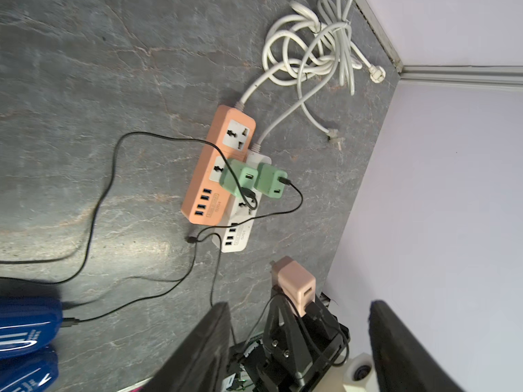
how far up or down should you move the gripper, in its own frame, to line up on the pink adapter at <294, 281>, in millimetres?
Down: 98 millimetres
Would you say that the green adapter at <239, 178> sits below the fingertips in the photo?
No
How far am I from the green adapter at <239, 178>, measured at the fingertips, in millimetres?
Roughly 223 millimetres
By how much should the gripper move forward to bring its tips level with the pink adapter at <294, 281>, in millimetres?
Roughly 102 millimetres
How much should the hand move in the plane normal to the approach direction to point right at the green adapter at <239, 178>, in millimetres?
Left: 71 millimetres, then down: 41 millimetres
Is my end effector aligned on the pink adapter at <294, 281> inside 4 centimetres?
No
